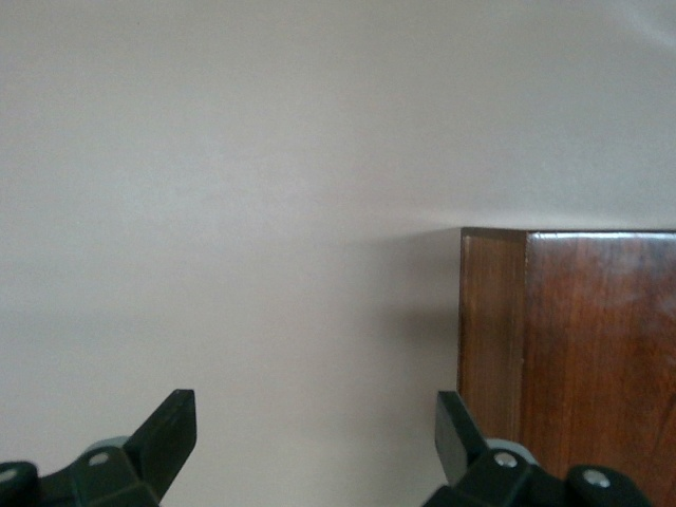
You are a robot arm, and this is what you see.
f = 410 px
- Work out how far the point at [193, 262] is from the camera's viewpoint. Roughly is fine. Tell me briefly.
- The estimated depth of the point at [193, 262] from the camera is 57 centimetres.
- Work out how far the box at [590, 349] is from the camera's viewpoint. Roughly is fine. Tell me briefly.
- The estimated depth of the box at [590, 349] from the camera is 35 centimetres.
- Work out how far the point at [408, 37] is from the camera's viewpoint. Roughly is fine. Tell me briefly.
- The estimated depth of the point at [408, 37] from the camera is 54 centimetres.
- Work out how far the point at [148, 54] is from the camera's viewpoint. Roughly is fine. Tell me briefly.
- The estimated depth of the point at [148, 54] from the camera is 55 centimetres.
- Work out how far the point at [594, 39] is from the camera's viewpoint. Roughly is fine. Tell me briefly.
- The estimated depth of the point at [594, 39] from the camera is 53 centimetres.
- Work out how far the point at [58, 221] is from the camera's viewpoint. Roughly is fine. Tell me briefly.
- The estimated depth of the point at [58, 221] from the camera is 57 centimetres.
